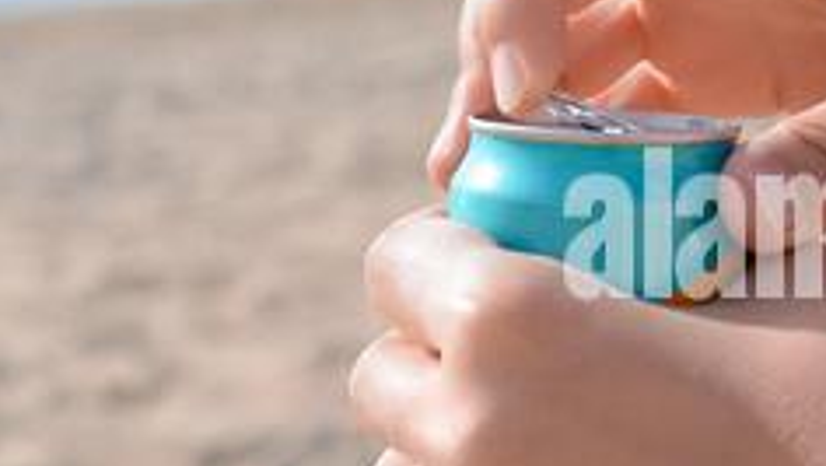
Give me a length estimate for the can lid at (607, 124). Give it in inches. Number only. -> 2.1
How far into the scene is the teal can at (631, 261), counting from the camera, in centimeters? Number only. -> 62.7
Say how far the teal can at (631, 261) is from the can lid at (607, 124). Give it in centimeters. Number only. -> 3.4
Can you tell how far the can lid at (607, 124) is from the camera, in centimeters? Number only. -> 64.8
